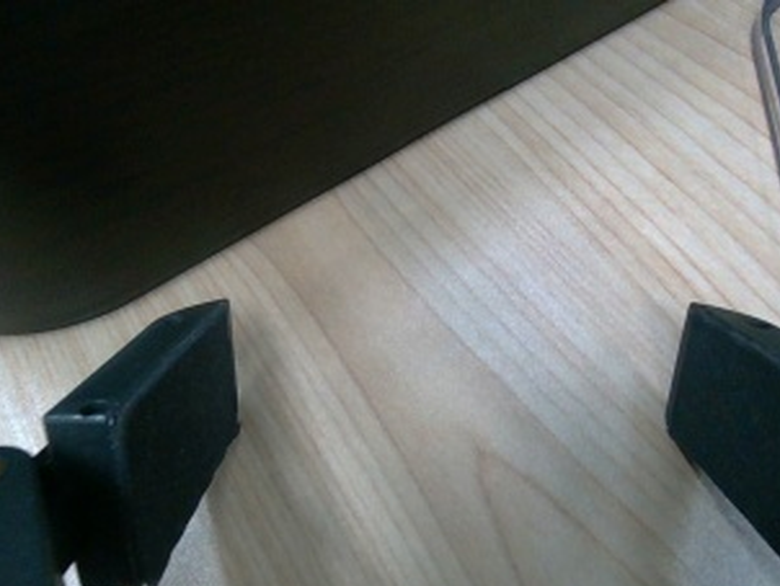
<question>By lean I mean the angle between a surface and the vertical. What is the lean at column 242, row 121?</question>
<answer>About 1 deg.</answer>
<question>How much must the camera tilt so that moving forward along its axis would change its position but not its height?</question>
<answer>About 60 deg.</answer>
